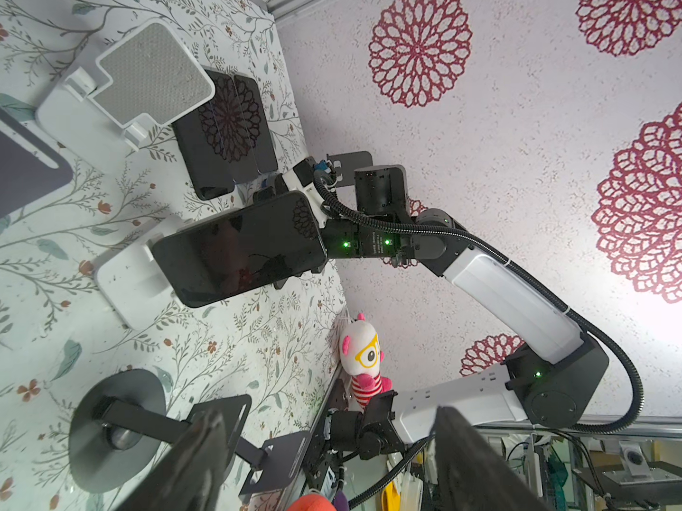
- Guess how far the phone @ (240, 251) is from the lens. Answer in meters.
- The estimated depth of the phone @ (240, 251) from the camera is 0.287m.
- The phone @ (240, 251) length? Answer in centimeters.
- In real life, the phone @ (240, 251) is about 14.5cm long.
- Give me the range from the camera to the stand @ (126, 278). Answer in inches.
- In camera coordinates, the stand @ (126, 278) has a depth of 11.3in.
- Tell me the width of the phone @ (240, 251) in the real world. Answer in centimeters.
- From the image, the width of the phone @ (240, 251) is estimated at 7.3cm.
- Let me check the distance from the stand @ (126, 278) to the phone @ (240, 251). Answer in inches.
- The vector from the stand @ (126, 278) to the phone @ (240, 251) has a length of 4.1in.
